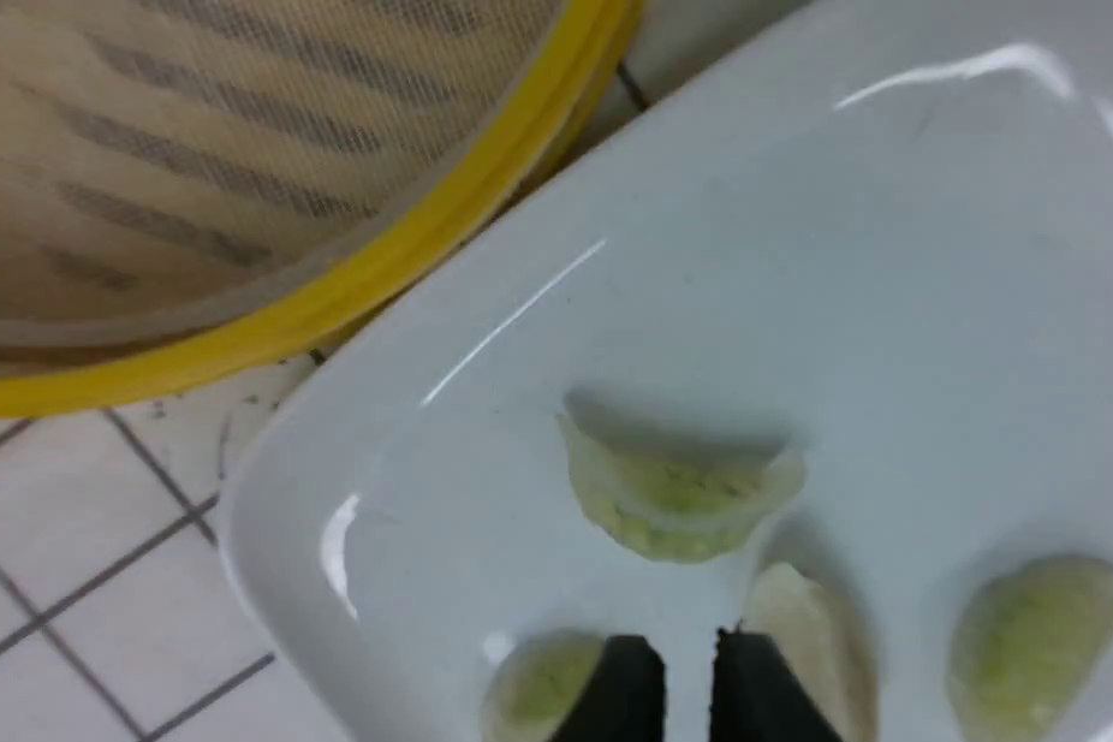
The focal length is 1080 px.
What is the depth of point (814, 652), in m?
0.255
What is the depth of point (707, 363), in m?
0.252
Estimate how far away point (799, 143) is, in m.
0.235
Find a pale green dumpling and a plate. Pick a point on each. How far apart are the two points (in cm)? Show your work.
Pale green dumpling: at (1043, 615), depth ≈ 26.2 cm
Plate: at (899, 262), depth ≈ 25.3 cm
Offset in the image plane ≈ 9.1 cm
Depth offset = 26.2 - 25.3 = 0.9 cm
Distance = √(offset in the image plane² + depth offset²) = √(9.1² + 0.9²) = 9.1 cm
